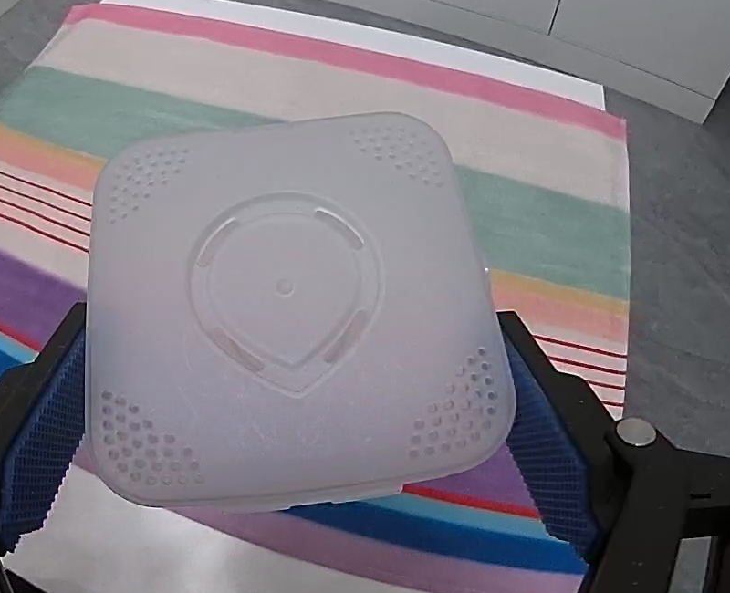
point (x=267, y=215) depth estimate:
0.11 m
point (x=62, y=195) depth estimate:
0.39 m
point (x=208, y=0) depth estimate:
0.51 m
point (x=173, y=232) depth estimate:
0.11 m
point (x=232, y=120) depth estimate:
0.44 m
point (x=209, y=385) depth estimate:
0.10 m
